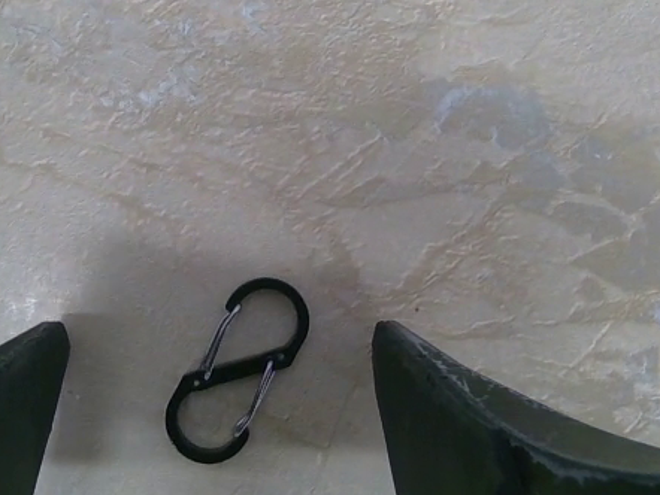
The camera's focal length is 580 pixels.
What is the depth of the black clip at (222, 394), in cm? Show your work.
Physical span ≈ 5.2 cm
Edges: (186, 457), (288, 283)
Span in pixels = √((288 - 186)² + (457 - 283)²) = 202 px
Distance from the camera = focal length × physical span / span in pixels = 580 × 5.2 / 202 = 14.9 cm
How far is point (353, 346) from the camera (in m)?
0.155
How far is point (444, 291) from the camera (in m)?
0.156
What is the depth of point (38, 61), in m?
0.154
